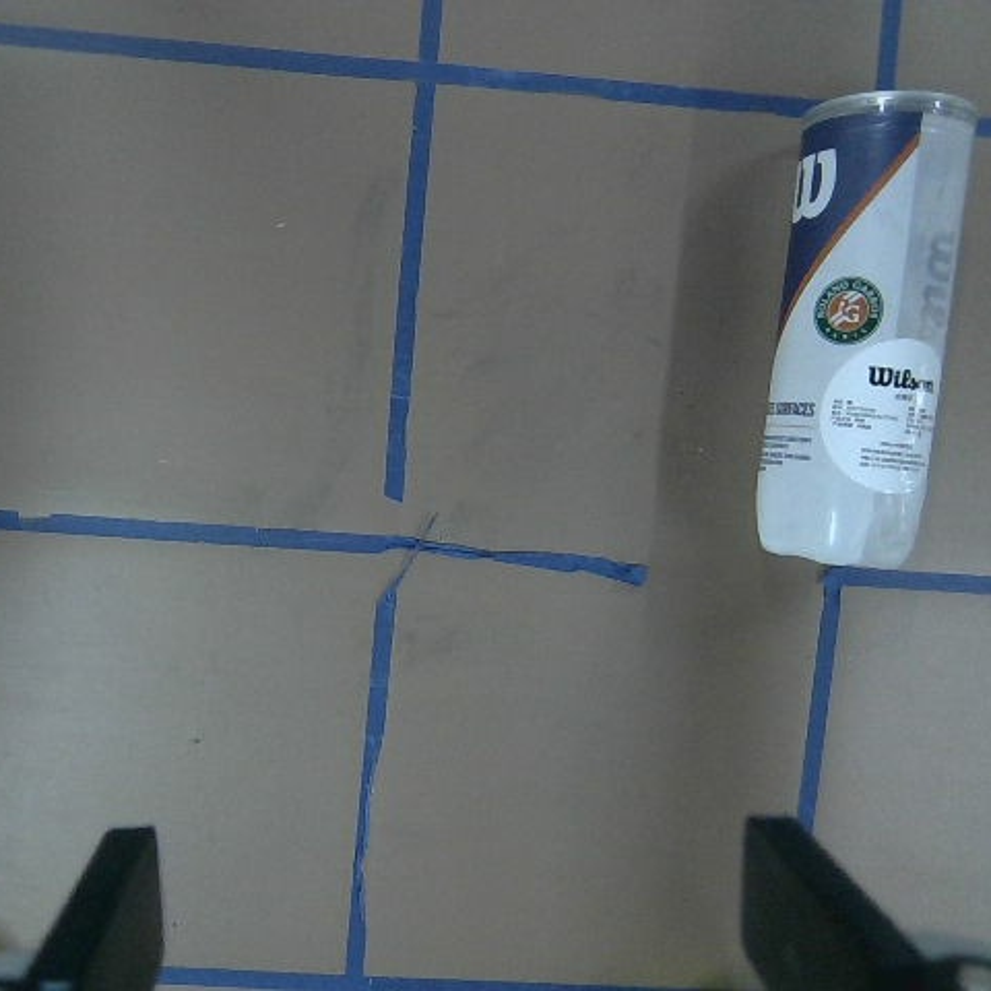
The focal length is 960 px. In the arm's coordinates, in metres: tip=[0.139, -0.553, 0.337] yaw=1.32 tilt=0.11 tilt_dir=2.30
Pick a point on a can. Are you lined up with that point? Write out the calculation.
Can: at (857, 341)
Spot straight below the gripper: (365, 600)
Gap right in the image: about 0.222 m
Gap up in the image: about 0.119 m
Image right, in the arm's axes = (cos(yaw), sin(yaw)) = (cos(1.32), sin(1.32)) = (0.248, 0.969)
Image up, in the arm's axes = (-sin(yaw), cos(yaw)) = (-0.969, 0.248)
Move = gap right * image right + gap up * image up = 0.222 * (0.248, 0.969) + 0.119 * (-0.969, 0.248) = (-0.060, 0.245) m
Target = tip + move = (0.139, -0.553) + (-0.060, 0.245) = (0.079, -0.308) m
Distance to move = sqrt((-0.060)^2 + 0.245^2) = 0.252 m
Lined up (within 0.02 m)? 0.252 >= 0.02, so no
